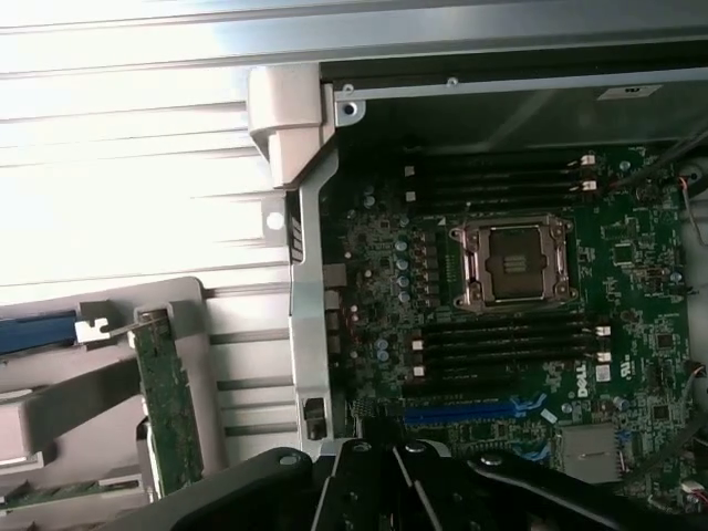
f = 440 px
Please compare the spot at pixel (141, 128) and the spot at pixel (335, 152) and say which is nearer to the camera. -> the spot at pixel (335, 152)
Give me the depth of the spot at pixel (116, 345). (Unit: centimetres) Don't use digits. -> thirty-six centimetres
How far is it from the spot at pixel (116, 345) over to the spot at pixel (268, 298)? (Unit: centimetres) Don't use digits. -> thirteen centimetres
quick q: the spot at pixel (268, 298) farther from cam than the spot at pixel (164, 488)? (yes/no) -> yes
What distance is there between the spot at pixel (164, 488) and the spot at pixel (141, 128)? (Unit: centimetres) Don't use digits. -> twenty-nine centimetres
